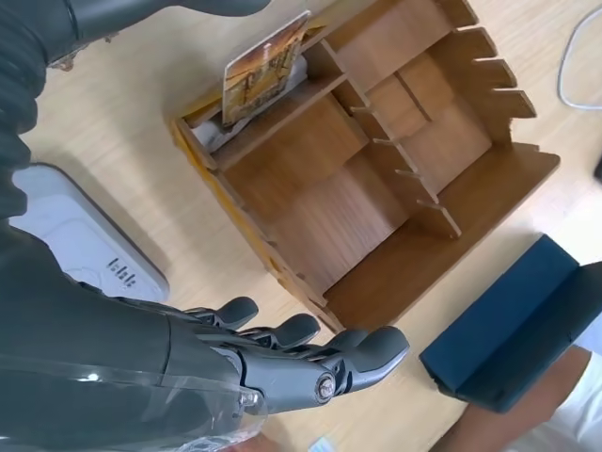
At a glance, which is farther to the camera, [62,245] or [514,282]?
[514,282]

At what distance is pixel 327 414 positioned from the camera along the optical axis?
17.85 inches

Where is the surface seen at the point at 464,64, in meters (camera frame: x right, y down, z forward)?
(0.123, -0.122, 0.306)

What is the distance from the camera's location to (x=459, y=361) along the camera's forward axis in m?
0.480

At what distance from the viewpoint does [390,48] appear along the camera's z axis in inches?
11.31

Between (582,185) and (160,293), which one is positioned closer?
(160,293)

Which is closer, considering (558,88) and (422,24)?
(422,24)

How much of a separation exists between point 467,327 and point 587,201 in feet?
0.833

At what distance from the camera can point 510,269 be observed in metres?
0.517

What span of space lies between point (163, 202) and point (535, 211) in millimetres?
451

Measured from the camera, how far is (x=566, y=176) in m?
0.520

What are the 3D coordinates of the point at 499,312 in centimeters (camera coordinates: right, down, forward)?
(24.4, 10.6, 49.7)

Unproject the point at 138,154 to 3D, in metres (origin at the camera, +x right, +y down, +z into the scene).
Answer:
(-0.117, -0.051, 0.290)

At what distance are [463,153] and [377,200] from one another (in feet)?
0.284

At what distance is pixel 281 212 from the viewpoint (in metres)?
0.290

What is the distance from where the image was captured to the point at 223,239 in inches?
13.29

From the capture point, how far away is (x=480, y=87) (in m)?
0.309

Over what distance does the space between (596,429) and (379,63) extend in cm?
56.4

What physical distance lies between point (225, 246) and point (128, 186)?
0.090 m

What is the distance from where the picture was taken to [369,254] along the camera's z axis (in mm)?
308

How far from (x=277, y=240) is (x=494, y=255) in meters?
0.332
